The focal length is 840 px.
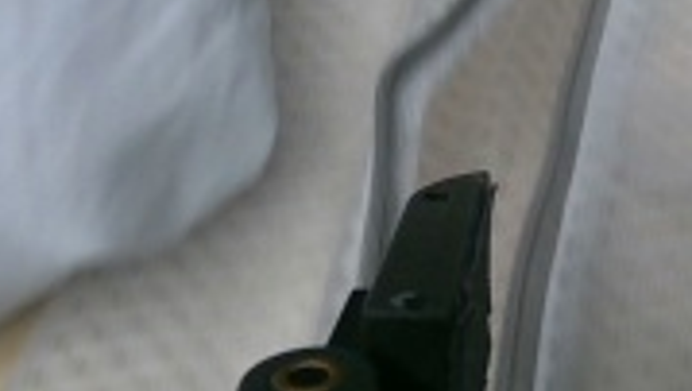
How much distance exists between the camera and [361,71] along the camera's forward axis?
0.624ft

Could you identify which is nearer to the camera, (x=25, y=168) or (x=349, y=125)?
(x=25, y=168)

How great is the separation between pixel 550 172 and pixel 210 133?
0.07m

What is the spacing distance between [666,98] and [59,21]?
115mm

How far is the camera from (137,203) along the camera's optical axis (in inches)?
5.79

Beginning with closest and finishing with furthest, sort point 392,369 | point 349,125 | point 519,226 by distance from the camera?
1. point 392,369
2. point 519,226
3. point 349,125

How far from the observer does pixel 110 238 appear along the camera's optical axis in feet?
0.47

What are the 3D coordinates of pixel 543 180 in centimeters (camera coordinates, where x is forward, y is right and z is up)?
(16.7, 4.0, 0.3)

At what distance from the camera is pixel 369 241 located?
0.17 m

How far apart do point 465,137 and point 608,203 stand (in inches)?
1.32

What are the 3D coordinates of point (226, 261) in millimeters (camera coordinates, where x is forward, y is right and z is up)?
(174, -22, -13)

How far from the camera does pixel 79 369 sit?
16.9 centimetres

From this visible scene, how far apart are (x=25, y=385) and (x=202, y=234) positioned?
4.1cm

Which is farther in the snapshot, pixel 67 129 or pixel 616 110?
pixel 616 110

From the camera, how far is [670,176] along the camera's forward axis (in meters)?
0.16

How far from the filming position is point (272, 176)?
18.2 cm

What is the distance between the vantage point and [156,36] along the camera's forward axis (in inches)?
5.87
